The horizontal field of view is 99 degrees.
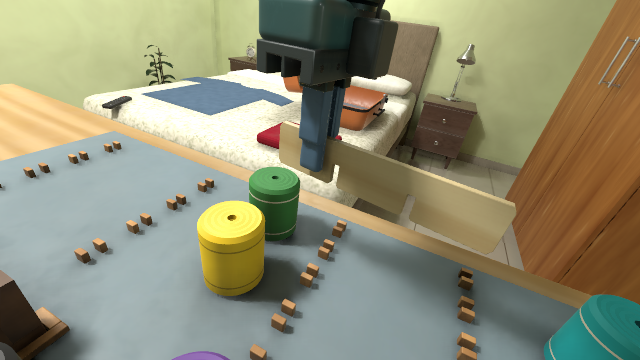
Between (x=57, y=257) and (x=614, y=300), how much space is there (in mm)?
487

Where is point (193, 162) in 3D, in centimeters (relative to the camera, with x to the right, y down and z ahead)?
(-21.0, -2.9, 45.4)

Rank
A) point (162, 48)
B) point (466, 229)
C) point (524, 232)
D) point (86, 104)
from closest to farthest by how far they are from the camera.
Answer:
point (466, 229)
point (86, 104)
point (524, 232)
point (162, 48)

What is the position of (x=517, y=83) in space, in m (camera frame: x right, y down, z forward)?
(1.648, -0.805, 2.286)

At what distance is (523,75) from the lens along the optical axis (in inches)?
88.48

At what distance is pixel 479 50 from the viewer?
230.0 centimetres

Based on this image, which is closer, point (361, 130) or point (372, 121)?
point (361, 130)

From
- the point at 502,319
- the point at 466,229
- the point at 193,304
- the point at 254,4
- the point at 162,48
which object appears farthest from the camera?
the point at 254,4

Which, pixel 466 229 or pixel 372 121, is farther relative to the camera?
pixel 372 121

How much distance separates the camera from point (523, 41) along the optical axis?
7.086ft

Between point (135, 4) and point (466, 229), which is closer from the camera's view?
point (466, 229)

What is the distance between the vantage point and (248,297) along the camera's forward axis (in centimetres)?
25.5

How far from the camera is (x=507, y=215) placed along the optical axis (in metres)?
0.183

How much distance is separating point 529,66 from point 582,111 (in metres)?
1.074

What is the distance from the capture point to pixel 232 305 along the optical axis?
0.246 meters

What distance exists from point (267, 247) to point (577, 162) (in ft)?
5.188

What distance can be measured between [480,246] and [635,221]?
1228 mm

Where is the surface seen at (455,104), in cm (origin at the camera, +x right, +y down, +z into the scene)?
(113.6, -63.3, 229.6)

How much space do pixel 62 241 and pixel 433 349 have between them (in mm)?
376

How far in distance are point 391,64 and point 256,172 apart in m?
2.614

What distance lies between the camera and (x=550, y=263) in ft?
3.957

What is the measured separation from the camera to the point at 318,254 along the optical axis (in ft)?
1.006

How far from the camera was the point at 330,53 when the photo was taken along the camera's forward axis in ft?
0.563
